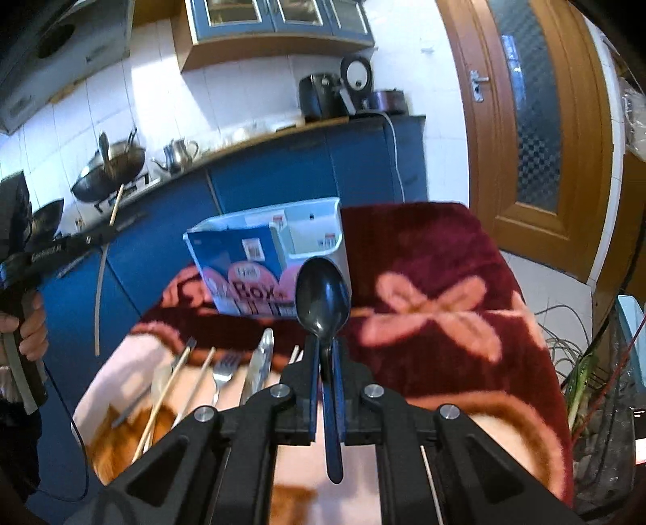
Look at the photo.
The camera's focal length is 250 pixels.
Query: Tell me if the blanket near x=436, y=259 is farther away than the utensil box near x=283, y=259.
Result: yes
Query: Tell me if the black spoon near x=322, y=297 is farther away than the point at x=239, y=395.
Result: no
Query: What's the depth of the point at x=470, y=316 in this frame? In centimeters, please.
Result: 21.6 cm
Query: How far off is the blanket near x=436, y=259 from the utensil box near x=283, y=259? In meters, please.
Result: 0.203 m
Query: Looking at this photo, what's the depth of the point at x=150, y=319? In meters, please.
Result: 0.344 m
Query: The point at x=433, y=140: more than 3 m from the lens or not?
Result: no
